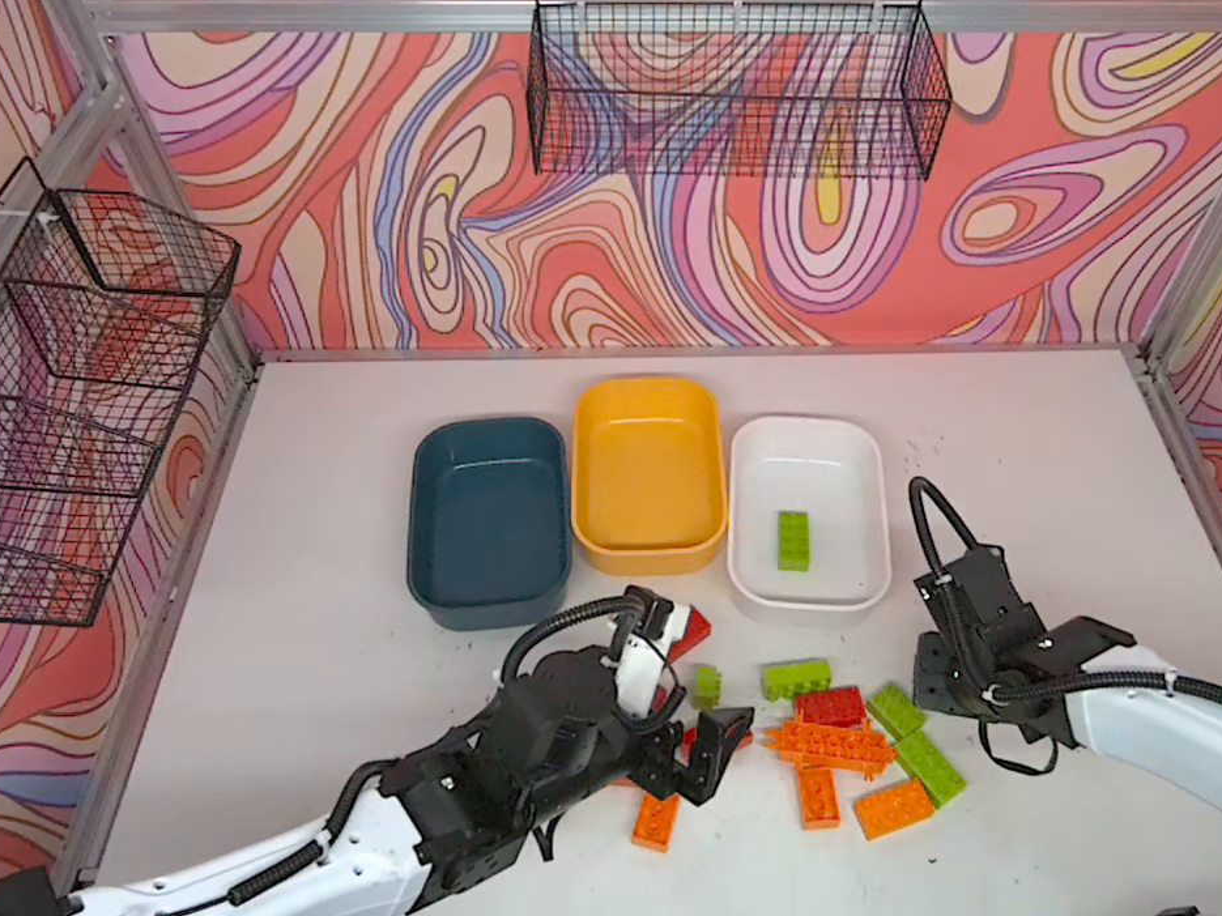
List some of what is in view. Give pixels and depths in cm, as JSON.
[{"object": "orange lego brick", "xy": [881, 813], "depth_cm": 85.1}, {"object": "orange lego chassis plate", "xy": [855, 748], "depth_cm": 88.4}, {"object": "green lego brick", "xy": [775, 682], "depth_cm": 93.0}, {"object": "orange lego brick", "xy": [818, 793], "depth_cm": 86.8}, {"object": "yellow plastic bin", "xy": [652, 468], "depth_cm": 111.0}, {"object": "dark teal plastic bin", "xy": [490, 535], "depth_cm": 109.4}]
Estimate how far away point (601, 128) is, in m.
1.05
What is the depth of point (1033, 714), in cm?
63.8
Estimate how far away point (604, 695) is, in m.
0.61
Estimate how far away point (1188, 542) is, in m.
1.08
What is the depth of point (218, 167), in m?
1.06
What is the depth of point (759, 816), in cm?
86.6
